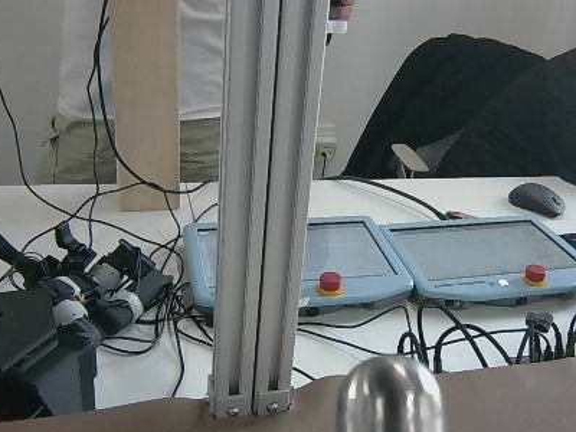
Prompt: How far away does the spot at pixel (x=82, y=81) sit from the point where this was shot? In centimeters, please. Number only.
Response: 132.0

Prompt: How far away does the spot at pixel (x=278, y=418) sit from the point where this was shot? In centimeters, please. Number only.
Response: 54.9

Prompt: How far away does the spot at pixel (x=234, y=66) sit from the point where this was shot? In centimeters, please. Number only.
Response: 42.8

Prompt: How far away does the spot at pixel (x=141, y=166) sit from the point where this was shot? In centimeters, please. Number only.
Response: 108.9

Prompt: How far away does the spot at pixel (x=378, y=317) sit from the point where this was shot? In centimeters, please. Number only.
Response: 87.0

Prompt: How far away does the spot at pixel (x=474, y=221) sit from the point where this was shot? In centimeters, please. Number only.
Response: 110.1

